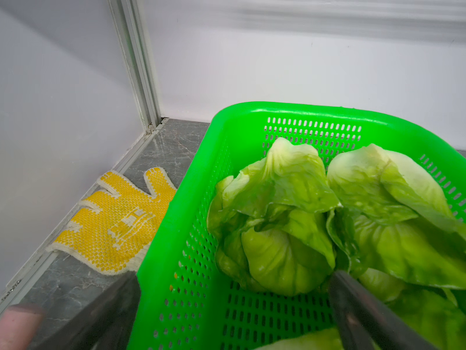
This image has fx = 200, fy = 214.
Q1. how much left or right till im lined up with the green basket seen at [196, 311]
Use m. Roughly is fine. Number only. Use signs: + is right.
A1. -0.03

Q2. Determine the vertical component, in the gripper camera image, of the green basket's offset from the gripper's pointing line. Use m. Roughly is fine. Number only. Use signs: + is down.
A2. 0.07

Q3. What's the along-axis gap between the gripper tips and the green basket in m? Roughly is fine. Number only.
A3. 0.03

